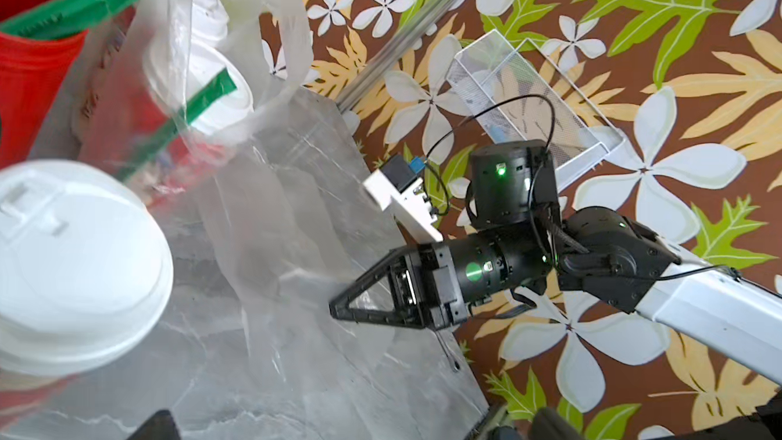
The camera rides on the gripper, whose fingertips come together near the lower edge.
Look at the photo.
[request] The green straw near column 221, row 86 right of the gripper? Reply YES or NO.
[reply] NO
[request] What lateral offset do the fingertips have to make up to be aligned with the white-lidded paper cup near column 43, row 270? In centimeters, please.
[reply] 11.7 centimetres left
[request] How far above or below the gripper's pointing line is the green straw near column 221, row 86 in the wrist camera image? In centimeters, please.
[reply] 4.2 centimetres up
[request] The white-lidded paper cup near column 43, row 270: still ahead of the fingertips after they advance 3 centimetres in the direction they face? Reply YES or NO.
[reply] YES
[request] Tell me the up/down offset of the white-lidded paper cup near column 43, row 270 relative to the end effector's line of sight in the wrist image. In centimeters, please.
[reply] 0.3 centimetres up
[request] What's the distance from my viewpoint to the green straw near column 221, row 86? In centimeters, please.
[reply] 24.8 centimetres
